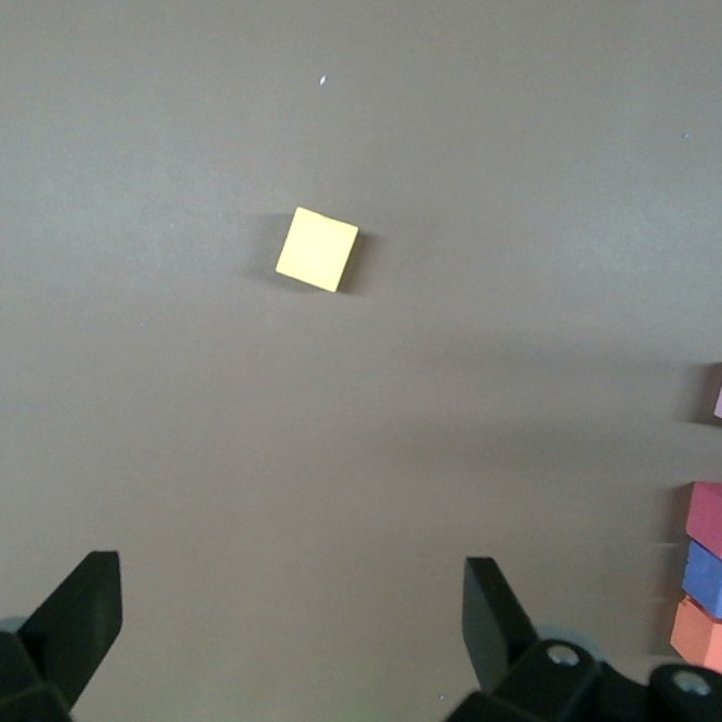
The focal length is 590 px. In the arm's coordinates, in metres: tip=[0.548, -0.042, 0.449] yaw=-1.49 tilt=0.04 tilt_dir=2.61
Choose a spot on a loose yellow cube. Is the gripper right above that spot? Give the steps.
Loose yellow cube: at (318, 250)
Spot straight below the gripper: (331, 372)
Error right in the picture ~ -0.008 m
Error up in the picture ~ 0.123 m
Picture right, in the arm's axes = (cos(yaw), sin(yaw)) = (cos(-1.49), sin(-1.49)) = (0.081, -0.997)
Picture up, in the arm's axes = (-sin(yaw), cos(yaw)) = (0.997, 0.081)
Move = error right * picture right + error up * picture up = -0.008 * (0.081, -0.997) + 0.123 * (0.997, 0.081) = (0.122, 0.018) m
Goal = tip + move = (0.548, -0.042) + (0.122, 0.018) = (0.670, -0.024) m
Distance to move = sqrt(0.122**2 + 0.018**2) = 0.123 m
Lined up (within 0.02 m)? 0.123 >= 0.02, so no
